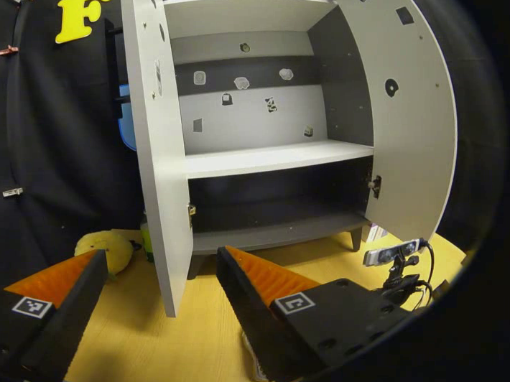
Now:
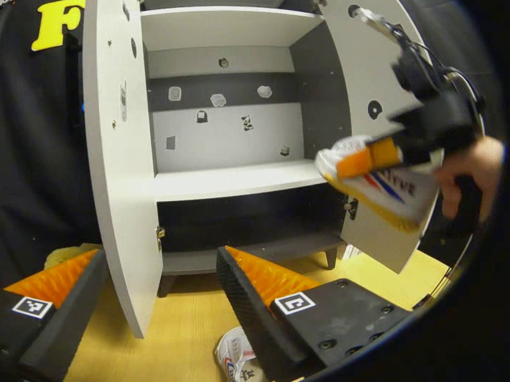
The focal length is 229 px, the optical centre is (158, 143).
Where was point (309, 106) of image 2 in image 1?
[329, 87]
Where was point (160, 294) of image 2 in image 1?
[189, 275]
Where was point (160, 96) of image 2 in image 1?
[186, 81]
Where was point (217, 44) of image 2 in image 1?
[237, 30]
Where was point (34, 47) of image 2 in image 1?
[57, 39]
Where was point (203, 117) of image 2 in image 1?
[228, 100]
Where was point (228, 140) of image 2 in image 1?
[253, 122]
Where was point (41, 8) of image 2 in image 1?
[61, 2]
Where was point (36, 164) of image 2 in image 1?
[66, 152]
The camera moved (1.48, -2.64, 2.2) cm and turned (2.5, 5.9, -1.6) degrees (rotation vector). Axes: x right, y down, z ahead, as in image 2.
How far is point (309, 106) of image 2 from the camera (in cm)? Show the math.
In image 1: (329, 87)
Lens distortion: too large to triangulate
Estimated depth: about 60.0 cm
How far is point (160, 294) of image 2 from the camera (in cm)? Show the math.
In image 1: (189, 275)
Lens distortion: too large to triangulate
Estimated depth: about 45.8 cm
